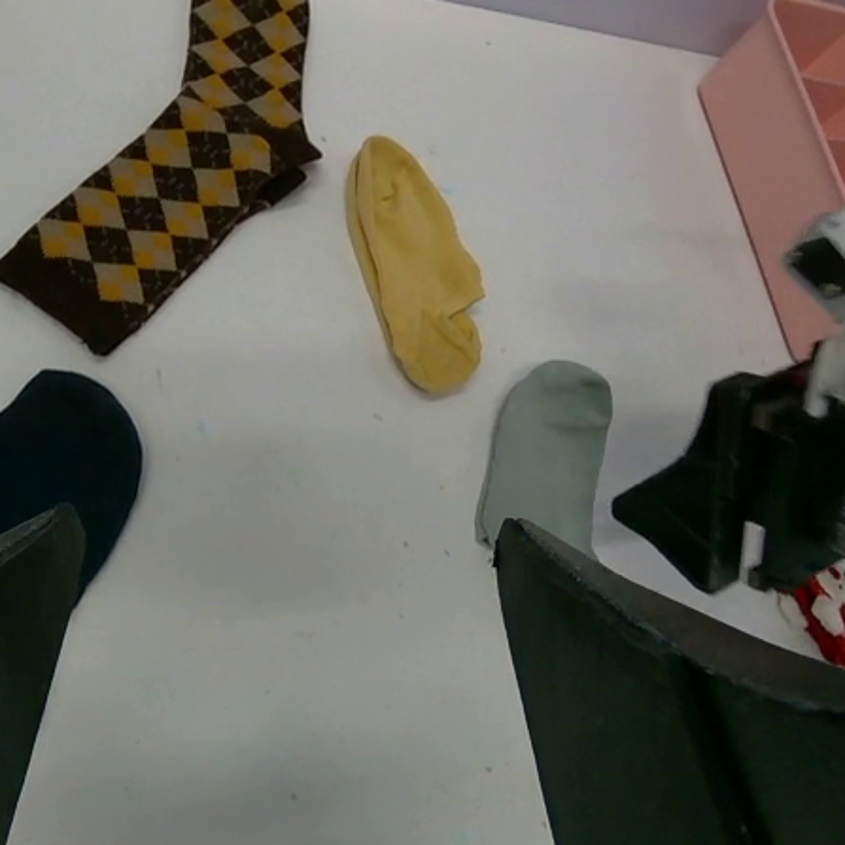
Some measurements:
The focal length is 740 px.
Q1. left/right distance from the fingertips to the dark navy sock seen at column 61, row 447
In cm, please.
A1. left 11.9

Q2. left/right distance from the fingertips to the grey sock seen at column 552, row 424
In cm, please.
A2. right 15.0

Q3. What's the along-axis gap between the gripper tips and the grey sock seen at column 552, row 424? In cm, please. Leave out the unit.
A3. 22.2

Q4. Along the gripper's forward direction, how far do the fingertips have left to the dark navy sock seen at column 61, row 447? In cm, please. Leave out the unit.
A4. 14.3

